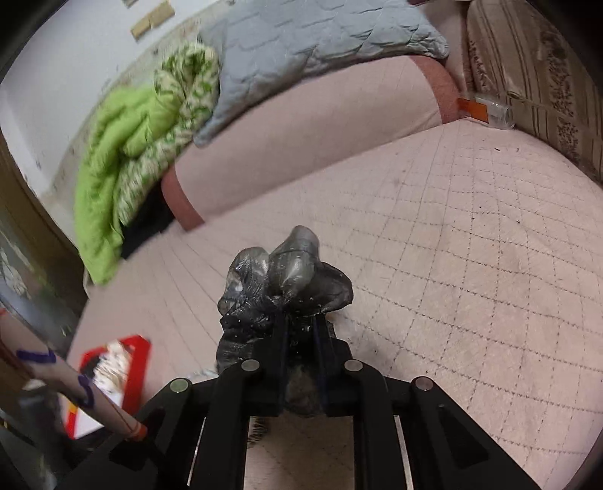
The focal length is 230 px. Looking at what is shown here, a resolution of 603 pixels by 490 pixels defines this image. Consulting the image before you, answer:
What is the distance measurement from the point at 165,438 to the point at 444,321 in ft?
0.63

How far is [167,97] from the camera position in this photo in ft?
1.24

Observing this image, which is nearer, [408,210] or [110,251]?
[408,210]

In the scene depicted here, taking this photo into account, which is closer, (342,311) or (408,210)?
(342,311)

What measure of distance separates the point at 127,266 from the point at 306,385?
692 millimetres

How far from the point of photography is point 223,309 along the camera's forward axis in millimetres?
134

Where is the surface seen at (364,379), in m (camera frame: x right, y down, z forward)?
(0.022, 0.039, 0.067)

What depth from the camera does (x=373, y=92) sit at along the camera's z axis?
1.218 feet

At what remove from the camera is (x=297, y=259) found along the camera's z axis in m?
0.13

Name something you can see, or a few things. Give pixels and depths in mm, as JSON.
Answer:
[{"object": "sheer grey fabric scrunchie", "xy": [286, 279], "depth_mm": 123}]

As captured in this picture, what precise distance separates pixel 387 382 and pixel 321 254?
0.21 meters

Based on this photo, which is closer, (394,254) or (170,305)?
(394,254)

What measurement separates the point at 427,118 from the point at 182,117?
1.844ft

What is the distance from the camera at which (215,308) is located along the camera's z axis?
288 mm

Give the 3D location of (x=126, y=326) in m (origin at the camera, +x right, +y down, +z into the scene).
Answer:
(-0.352, 0.135, 0.367)

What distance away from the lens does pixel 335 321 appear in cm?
20.5

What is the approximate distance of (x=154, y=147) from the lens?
451 millimetres

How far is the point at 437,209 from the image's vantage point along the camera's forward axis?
232 mm
